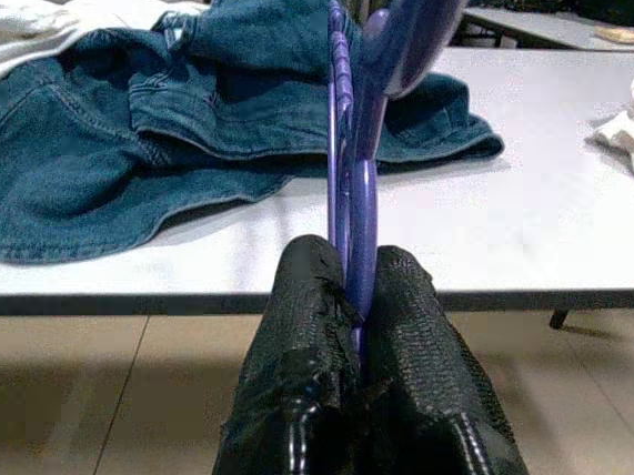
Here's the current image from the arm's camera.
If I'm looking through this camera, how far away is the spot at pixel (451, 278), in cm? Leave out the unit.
25.5
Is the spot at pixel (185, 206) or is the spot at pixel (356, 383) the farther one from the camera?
spot at pixel (185, 206)
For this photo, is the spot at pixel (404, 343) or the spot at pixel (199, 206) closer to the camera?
spot at pixel (404, 343)
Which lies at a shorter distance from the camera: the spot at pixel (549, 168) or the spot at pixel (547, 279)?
spot at pixel (547, 279)
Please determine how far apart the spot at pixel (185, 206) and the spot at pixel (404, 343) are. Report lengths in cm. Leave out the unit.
23.1
